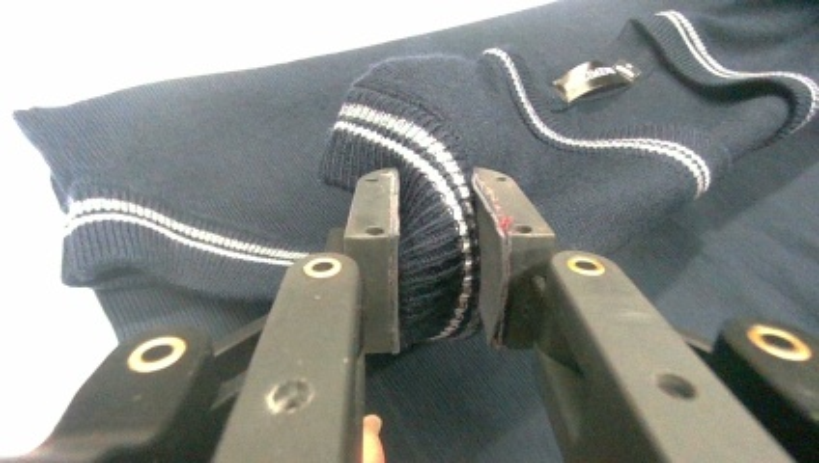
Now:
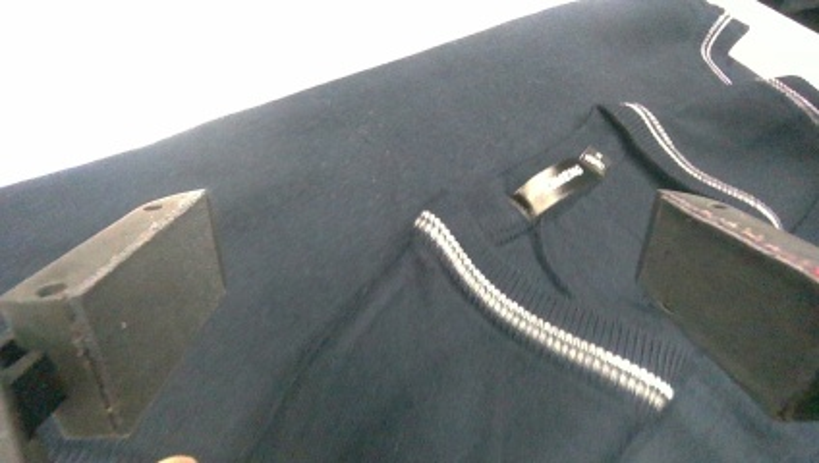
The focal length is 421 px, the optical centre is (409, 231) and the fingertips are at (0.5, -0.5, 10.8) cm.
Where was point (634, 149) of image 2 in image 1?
[663, 59]
